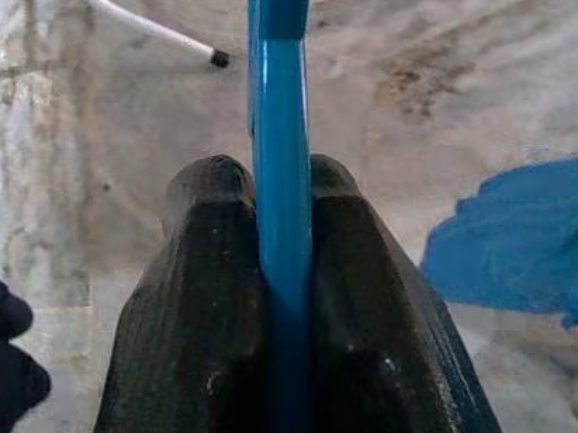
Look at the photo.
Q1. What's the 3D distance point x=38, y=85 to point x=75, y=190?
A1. 23.3cm

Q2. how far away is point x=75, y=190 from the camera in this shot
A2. 84.5cm

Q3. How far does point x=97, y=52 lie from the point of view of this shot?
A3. 97.3cm

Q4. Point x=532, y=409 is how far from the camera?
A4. 70.9cm

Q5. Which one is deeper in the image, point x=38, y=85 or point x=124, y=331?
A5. point x=38, y=85

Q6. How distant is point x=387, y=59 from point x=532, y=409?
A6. 56.6cm

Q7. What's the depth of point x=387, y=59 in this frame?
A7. 96.4cm

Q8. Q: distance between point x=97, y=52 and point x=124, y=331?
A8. 101.1cm

